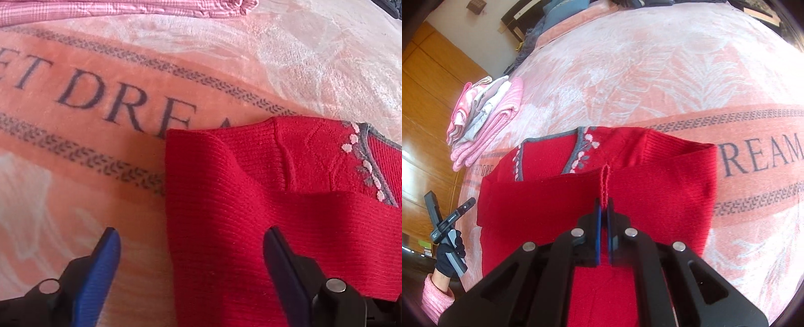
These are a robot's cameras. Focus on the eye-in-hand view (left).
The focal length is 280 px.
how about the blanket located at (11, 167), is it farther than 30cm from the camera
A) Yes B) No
B
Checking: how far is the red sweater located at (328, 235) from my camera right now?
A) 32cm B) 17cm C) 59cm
B
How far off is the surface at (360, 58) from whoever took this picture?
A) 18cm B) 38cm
B
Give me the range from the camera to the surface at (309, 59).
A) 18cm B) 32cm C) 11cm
B
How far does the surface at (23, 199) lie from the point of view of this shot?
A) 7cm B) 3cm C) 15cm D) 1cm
C
